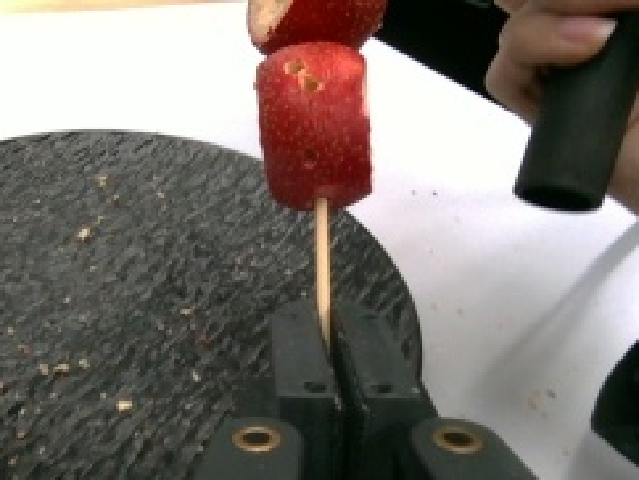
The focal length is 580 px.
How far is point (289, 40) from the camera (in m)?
0.103
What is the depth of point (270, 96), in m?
0.099
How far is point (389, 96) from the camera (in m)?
0.450
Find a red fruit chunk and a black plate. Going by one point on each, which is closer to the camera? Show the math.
Red fruit chunk: pixel (312, 104), depth ≈ 9.5 cm
Black plate: pixel (35, 328), depth ≈ 19.8 cm
Depths: 9.5 < 19.8
Answer: red fruit chunk
